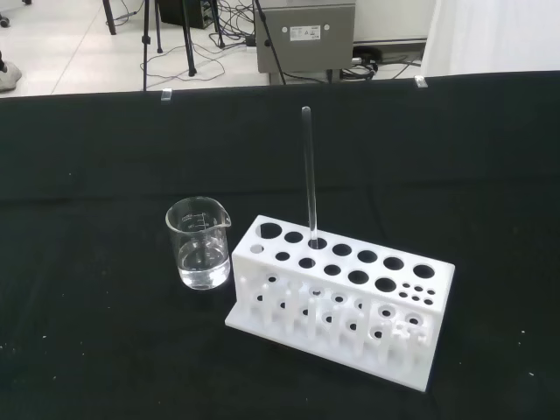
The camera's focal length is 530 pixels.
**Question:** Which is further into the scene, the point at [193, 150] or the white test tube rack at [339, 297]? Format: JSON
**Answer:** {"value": "point at [193, 150]"}

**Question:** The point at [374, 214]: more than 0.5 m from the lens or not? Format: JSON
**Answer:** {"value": true}

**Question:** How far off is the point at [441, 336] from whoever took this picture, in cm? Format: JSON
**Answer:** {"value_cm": 60.1}

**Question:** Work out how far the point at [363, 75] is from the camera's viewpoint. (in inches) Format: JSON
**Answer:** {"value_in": 109.4}

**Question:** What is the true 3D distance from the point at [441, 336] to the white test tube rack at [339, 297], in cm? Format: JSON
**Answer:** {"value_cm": 13.7}

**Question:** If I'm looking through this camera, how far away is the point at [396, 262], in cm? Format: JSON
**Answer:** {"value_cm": 57.9}

